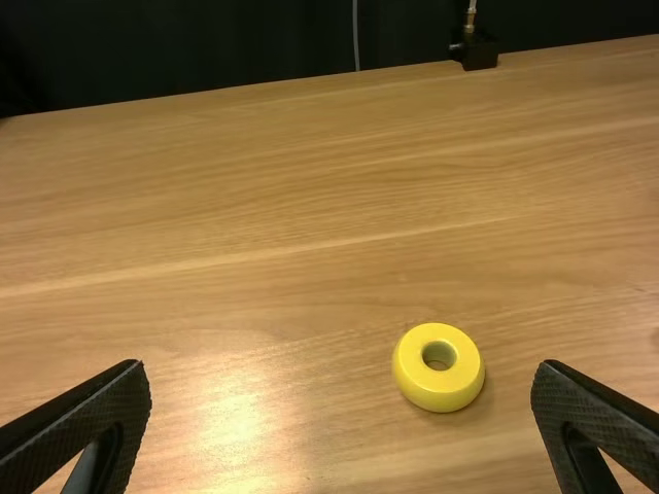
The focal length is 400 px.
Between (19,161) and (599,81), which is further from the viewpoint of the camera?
(599,81)

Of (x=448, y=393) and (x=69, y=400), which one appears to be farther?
(x=448, y=393)

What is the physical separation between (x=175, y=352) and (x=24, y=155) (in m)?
0.38

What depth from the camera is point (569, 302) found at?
25.5cm

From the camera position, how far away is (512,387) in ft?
0.71

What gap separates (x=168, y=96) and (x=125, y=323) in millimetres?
405

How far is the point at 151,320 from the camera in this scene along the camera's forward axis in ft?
0.89

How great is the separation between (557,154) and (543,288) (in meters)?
0.18

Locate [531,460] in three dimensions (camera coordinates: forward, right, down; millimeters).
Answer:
(189, 94, 102)

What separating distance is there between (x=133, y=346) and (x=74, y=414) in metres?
0.21

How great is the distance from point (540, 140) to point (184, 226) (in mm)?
350

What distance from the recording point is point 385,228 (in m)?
0.32

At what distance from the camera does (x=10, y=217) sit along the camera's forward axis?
374mm

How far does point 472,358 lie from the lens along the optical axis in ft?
0.69

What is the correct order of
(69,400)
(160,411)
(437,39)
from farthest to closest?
(437,39) > (160,411) > (69,400)

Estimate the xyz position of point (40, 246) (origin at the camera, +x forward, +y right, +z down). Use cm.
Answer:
(33.8, -24.8, 0.1)

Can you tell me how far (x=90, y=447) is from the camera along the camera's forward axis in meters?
0.07

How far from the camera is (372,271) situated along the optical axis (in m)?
0.29

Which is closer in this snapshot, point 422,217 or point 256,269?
point 256,269

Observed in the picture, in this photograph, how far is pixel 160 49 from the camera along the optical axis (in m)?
0.55

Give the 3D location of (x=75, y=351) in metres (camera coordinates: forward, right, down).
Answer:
(0.256, -0.165, 0.068)

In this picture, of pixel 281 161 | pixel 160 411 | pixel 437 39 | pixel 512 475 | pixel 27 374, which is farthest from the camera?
pixel 437 39

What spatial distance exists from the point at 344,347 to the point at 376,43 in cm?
48.4
